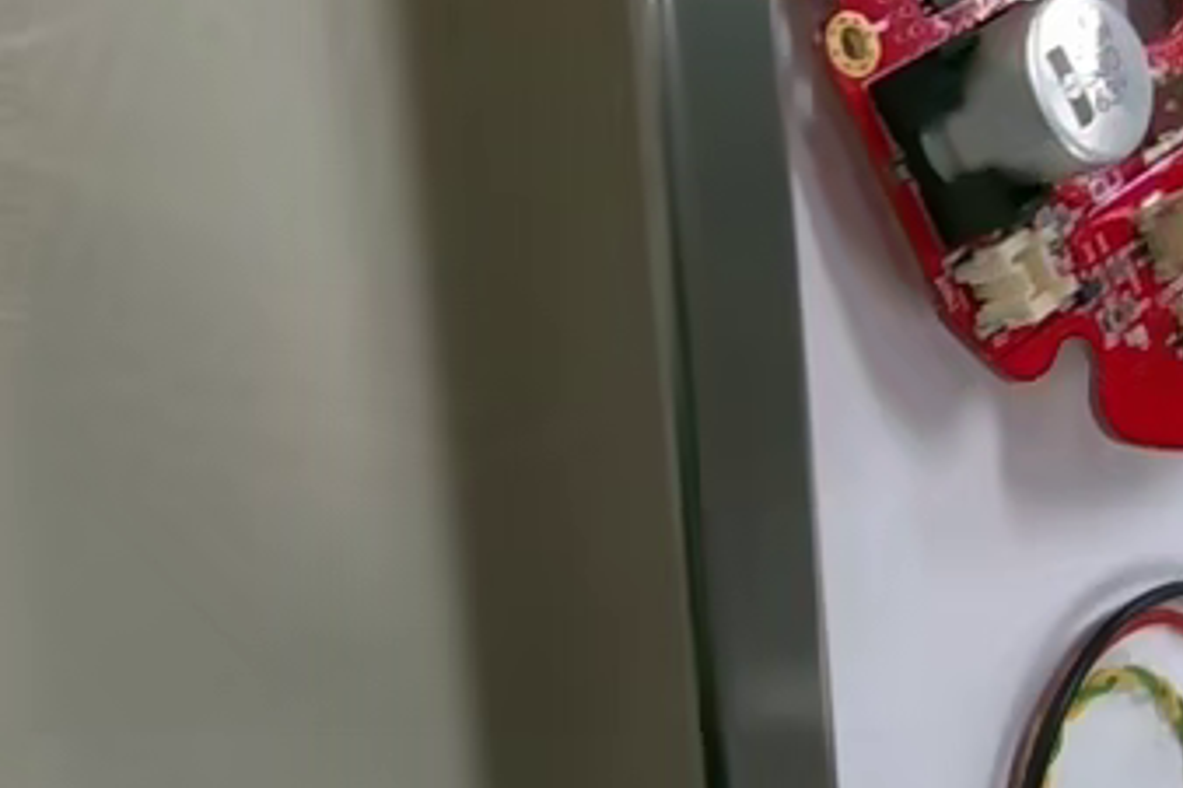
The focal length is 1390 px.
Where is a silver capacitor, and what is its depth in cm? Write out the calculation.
Pixel: (1065, 82)
Opposite edges: (930, 130), (1146, 58)
Span in the image = √((1146 - 930)² + (130 - 58)²) = 228 px
True span ≈ 2.1 cm
Depth = focal length × true span / span in the image = 1390 × 2.1 / 228 = 12.8 cm
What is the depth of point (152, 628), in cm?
10.4
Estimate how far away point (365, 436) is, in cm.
11.3
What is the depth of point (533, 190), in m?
0.120
